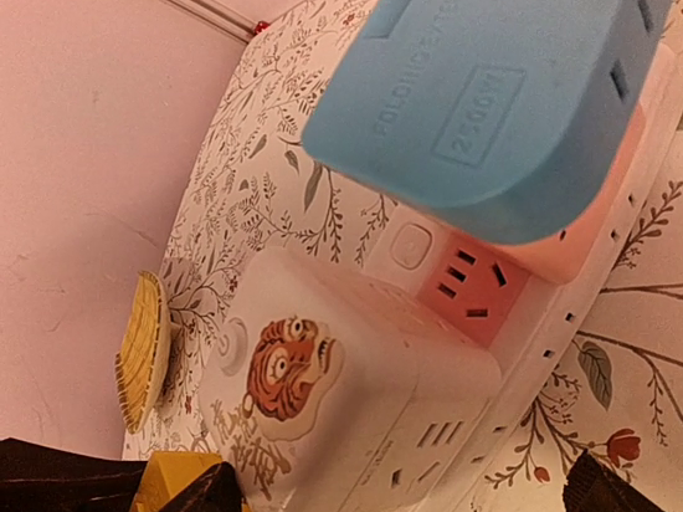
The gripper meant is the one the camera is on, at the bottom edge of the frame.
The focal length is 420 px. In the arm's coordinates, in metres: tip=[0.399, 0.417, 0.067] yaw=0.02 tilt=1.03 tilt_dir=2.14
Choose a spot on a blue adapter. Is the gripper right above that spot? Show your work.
Blue adapter: at (486, 88)
Where the gripper would land: (404, 488)
Gap right in the picture: about 0.053 m
Gap up in the picture: about 0.056 m
Picture right, in the arm's axes = (cos(yaw), sin(yaw)) = (cos(0.02), sin(0.02)) = (1.000, 0.020)
Picture up, in the arm's axes = (-sin(yaw), cos(yaw)) = (-0.020, 1.000)
Move = gap right * picture right + gap up * picture up = 0.053 * (1.000, 0.020) + 0.056 * (-0.020, 1.000) = (0.052, 0.057) m
Target = tip + move = (0.399, 0.417) + (0.052, 0.057) = (0.451, 0.474) m
Length of the move = sqrt(0.052^2 + 0.057^2) = 0.077 m
Lined up (within 0.02 m)? 0.077 >= 0.02, so no
